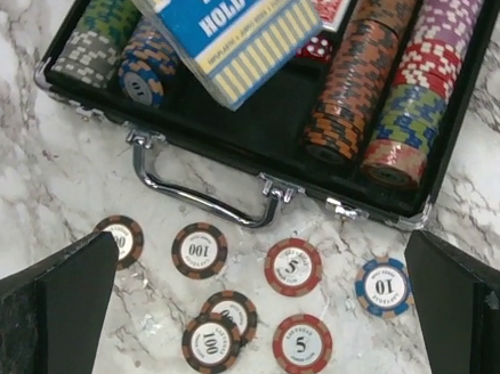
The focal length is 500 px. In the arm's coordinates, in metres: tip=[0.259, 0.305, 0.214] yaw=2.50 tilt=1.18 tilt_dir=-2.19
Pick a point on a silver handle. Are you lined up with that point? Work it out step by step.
Silver handle: pixel (279, 192)
Spot straight below the gripper: (292, 292)
Offset right in the picture ≈ -0.007 m
Offset up in the picture ≈ 0.062 m
Picture right, in the arm's axes = (cos(yaw), sin(yaw)) = (cos(2.50), sin(2.50)) = (-0.801, 0.598)
Picture up, in the arm's axes = (-sin(yaw), cos(yaw)) = (-0.598, -0.801)
Move = offset right × picture right + offset up × picture up = -0.007 × (-0.801, 0.598) + 0.062 × (-0.598, -0.801) = (-0.031, -0.054) m
Goal = tip + move = (0.259, 0.305) + (-0.031, -0.054) = (0.228, 0.251) m
Distance to move = √((-0.031)² + (-0.054)²) = 0.062 m
Lined up (within 0.02 m)? 0.062 ≥ 0.02, so no
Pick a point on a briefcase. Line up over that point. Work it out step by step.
Briefcase: pixel (367, 164)
Spot straight below the gripper: (292, 292)
Offset right in the picture ≈ 0.050 m
Offset up in the picture ≈ 0.076 m
Picture right, in the arm's axes = (cos(yaw), sin(yaw)) = (cos(2.50), sin(2.50)) = (-0.801, 0.598)
Picture up, in the arm's axes = (-sin(yaw), cos(yaw)) = (-0.598, -0.801)
Move = offset right × picture right + offset up × picture up = 0.050 × (-0.801, 0.598) + 0.076 × (-0.598, -0.801) = (-0.085, -0.031) m
Goal = tip + move = (0.259, 0.305) + (-0.085, -0.031) = (0.174, 0.274) m
Distance to move = √((-0.085)² + (-0.031)²) = 0.090 m
Already lined up (within 0.02 m)? 0.090 ≥ 0.02, so no
